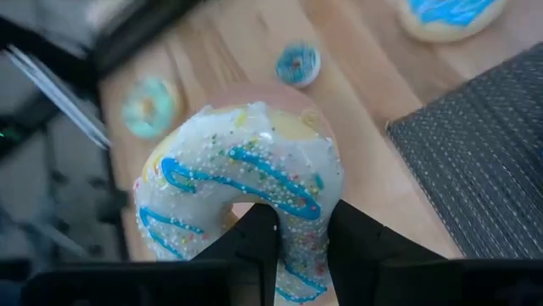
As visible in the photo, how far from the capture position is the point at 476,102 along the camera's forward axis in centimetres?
21.8

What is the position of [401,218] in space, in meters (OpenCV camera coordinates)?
(0.103, 0.049, 0.222)

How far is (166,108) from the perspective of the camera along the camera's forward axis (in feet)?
1.04

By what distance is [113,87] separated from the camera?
0.40m

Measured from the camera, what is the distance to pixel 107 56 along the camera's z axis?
1.312 feet

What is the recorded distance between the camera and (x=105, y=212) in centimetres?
34.5

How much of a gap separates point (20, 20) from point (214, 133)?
421 millimetres

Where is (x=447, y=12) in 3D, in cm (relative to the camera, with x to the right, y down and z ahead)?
(14.0, -11.7, 22.2)

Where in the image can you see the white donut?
(242, 195)

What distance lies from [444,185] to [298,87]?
6.07 inches

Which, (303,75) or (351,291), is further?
(303,75)

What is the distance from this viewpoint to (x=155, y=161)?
0.306 ft

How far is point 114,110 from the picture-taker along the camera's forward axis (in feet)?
1.28

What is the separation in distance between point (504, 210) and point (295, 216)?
0.19 m

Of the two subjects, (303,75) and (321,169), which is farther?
(303,75)

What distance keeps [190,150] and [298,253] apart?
0.161 ft

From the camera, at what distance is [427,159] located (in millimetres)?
223
